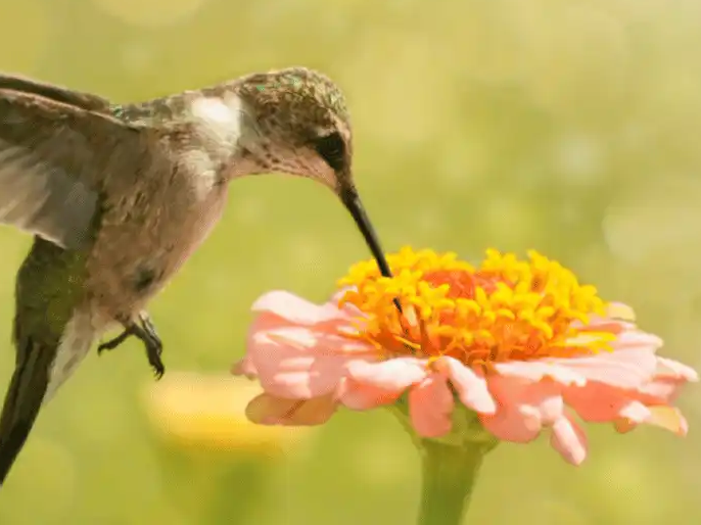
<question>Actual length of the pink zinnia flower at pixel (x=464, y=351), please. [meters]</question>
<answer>roughly 0.062 m</answer>
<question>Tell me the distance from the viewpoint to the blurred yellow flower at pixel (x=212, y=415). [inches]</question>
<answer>roughly 10.1 in</answer>
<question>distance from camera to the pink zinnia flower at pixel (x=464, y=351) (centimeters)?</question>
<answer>roughly 21.8 cm</answer>
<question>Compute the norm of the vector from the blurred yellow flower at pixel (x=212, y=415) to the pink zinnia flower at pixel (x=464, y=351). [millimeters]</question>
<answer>roughly 57 mm</answer>
